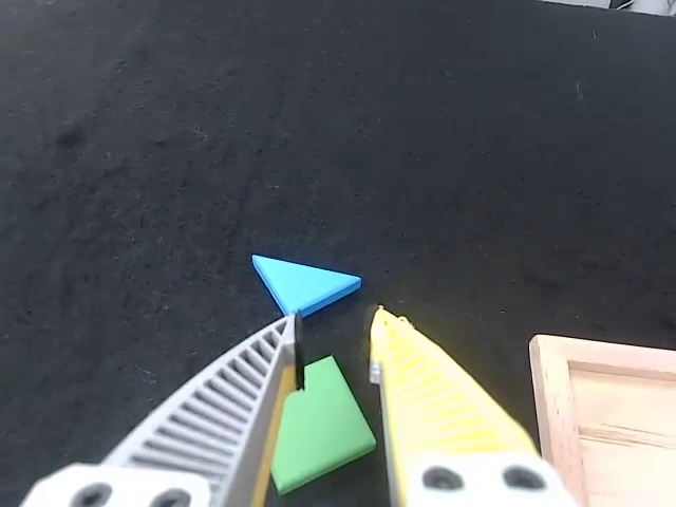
Between the light blue wooden triangle located at (x=306, y=282) and the spot at pixel (x=541, y=141), which is further from where the shot was taken?
Options: the spot at pixel (x=541, y=141) | the light blue wooden triangle located at (x=306, y=282)
Answer: the spot at pixel (x=541, y=141)
If you measured from the camera, would the spot at pixel (x=621, y=187) or the spot at pixel (x=307, y=404) be closer?
Options: the spot at pixel (x=307, y=404) | the spot at pixel (x=621, y=187)
Answer: the spot at pixel (x=307, y=404)
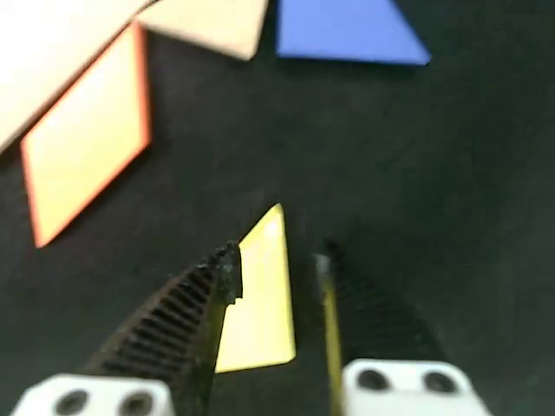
If you measured from the camera, would the yellow triangle located at (x=261, y=299) or the dark blue triangle located at (x=347, y=29) be closer?
Options: the yellow triangle | the dark blue triangle
Answer: the dark blue triangle
